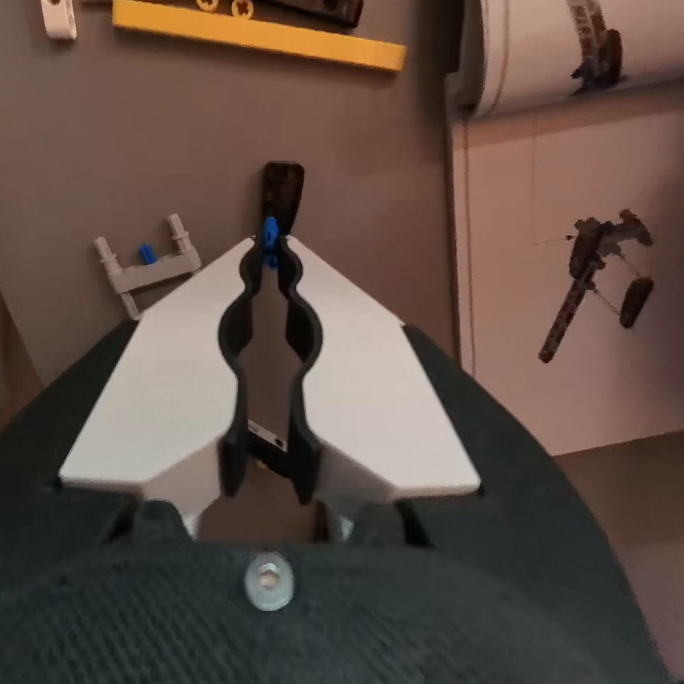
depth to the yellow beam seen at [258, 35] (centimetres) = 13.3
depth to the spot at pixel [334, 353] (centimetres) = 8.9
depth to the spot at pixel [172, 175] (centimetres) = 15.7
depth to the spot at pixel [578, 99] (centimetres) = 17.2
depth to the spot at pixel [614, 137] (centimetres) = 18.3
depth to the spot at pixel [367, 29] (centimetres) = 14.7
